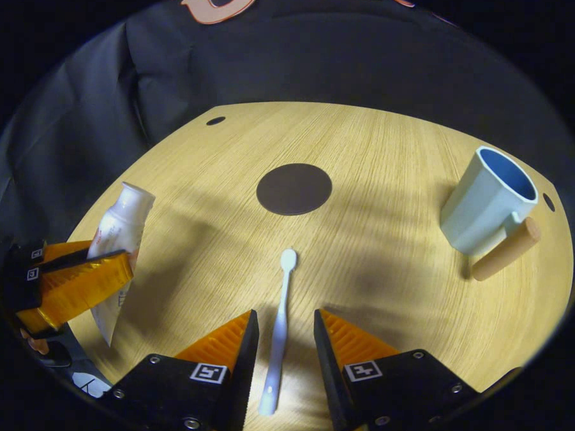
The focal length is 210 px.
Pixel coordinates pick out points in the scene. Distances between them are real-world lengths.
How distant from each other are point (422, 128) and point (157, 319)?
57.5 centimetres

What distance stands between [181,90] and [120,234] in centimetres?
72.1

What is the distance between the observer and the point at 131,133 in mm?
483

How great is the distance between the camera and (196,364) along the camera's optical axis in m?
0.059

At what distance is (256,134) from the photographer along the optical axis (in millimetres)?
365

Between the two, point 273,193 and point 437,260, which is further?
point 273,193

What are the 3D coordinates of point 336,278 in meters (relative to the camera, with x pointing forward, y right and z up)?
(0.167, 0.043, -0.062)

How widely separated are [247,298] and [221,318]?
0.034m

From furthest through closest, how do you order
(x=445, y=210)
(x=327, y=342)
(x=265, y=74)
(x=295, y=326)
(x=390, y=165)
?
(x=265, y=74) > (x=390, y=165) > (x=445, y=210) > (x=295, y=326) > (x=327, y=342)

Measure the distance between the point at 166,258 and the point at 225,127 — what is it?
359 mm

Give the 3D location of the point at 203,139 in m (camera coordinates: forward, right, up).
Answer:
(0.397, -0.184, 0.195)

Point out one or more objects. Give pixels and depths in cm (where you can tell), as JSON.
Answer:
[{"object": "wooden peg handle", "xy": [508, 249]}, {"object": "dark round flat coaster", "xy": [293, 189], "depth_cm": 24.5}, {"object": "white plastic toothbrush", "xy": [279, 317], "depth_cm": 14.7}]

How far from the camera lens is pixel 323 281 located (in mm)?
167

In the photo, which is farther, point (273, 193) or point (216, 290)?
point (273, 193)

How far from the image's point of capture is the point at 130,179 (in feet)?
1.140

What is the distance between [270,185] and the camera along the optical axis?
0.255 metres

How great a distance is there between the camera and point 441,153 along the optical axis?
0.267m

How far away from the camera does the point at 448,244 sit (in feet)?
0.545
